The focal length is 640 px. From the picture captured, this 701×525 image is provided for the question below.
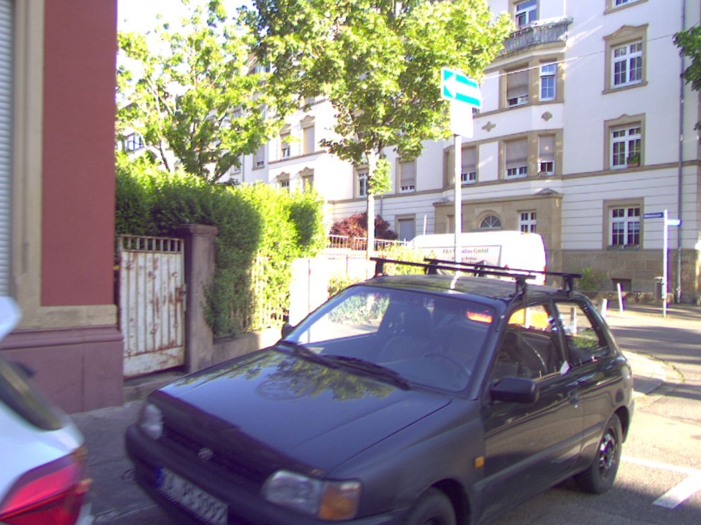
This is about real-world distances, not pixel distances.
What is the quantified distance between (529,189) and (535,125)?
2.70 meters

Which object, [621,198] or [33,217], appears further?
[621,198]

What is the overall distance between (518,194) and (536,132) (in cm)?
269

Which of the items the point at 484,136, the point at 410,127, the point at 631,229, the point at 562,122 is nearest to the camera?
the point at 410,127

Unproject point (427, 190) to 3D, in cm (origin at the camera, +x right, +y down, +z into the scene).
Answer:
(391, -371, 3517)

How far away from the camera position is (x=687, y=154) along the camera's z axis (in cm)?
2570

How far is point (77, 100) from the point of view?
17.4ft

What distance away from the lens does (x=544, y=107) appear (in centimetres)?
2949

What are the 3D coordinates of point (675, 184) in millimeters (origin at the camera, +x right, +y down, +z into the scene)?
(11838, -2817, 26082)

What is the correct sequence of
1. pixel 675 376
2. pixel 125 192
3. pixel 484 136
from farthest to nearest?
pixel 484 136 → pixel 125 192 → pixel 675 376

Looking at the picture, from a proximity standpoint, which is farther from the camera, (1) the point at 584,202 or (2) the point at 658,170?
(1) the point at 584,202

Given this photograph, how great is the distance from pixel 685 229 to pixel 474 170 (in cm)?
950

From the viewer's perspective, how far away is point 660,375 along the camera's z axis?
956 centimetres

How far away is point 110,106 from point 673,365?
9149 mm

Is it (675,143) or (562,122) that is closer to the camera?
(675,143)

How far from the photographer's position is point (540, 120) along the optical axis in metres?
29.5

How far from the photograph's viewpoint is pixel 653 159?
26.6 m

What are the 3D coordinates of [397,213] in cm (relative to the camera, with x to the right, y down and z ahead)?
(249, -267, 3688)

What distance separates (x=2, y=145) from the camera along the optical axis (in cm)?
497

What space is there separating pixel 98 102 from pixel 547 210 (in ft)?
85.2

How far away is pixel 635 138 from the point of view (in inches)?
1272

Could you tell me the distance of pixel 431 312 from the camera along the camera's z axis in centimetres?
446

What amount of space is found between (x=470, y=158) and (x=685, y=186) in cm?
951
